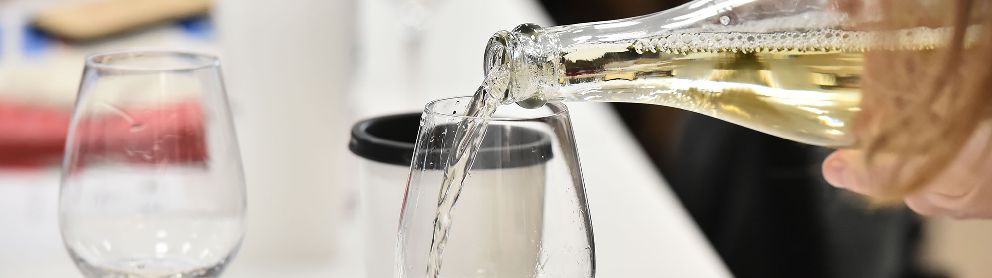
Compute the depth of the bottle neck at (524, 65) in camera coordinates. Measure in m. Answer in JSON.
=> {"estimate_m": 0.493}
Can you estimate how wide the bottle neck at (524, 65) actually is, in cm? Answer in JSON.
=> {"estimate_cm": 2.8}
